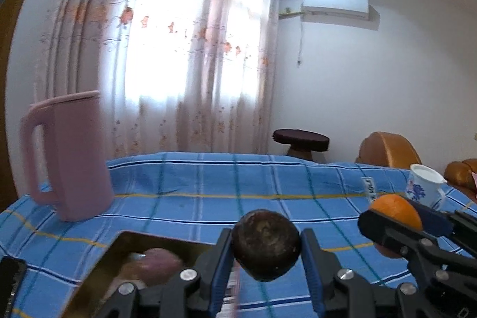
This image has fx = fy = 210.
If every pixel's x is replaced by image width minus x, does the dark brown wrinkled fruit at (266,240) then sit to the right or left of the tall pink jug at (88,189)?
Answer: Left
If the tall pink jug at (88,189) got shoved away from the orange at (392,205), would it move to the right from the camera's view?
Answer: No
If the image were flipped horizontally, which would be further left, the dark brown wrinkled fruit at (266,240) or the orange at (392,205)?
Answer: The orange
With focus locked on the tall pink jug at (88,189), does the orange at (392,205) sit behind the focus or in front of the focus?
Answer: In front of the focus
